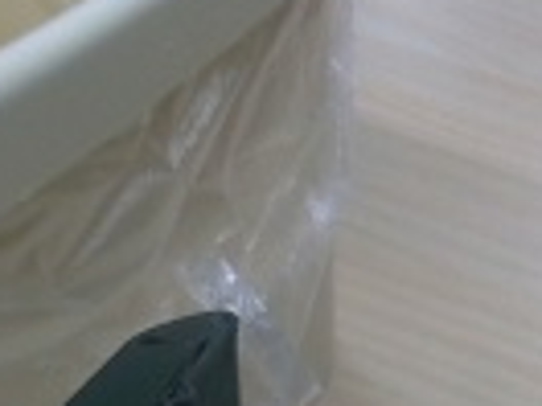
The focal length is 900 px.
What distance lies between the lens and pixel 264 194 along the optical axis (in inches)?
7.02

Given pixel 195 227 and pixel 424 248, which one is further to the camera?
pixel 424 248

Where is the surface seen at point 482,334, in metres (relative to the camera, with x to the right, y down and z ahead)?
(0.067, 0.041, 0.275)

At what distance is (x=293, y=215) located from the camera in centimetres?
18.2

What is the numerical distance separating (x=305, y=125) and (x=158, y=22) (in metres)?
0.05

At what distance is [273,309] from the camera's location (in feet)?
0.55

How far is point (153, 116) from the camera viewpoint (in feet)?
0.49

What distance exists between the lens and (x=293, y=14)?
6.87 inches

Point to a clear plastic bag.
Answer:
[199, 219]

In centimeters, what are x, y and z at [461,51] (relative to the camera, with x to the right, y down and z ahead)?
(8.8, -7.0, 40.9)

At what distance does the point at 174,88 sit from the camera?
0.15 metres

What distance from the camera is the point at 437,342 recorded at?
27.4cm

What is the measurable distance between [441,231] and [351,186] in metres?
0.04

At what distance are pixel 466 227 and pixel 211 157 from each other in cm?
17.2

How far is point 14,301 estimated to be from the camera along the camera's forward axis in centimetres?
13.9

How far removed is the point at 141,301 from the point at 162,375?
0.239 feet
